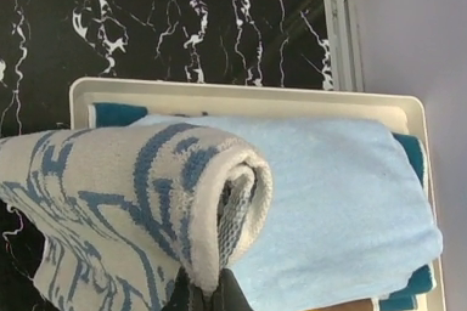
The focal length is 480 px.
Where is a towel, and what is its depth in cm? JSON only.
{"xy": [350, 228], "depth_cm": 42.3}
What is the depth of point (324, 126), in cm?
44.8
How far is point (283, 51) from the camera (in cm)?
53.0
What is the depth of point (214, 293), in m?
0.118
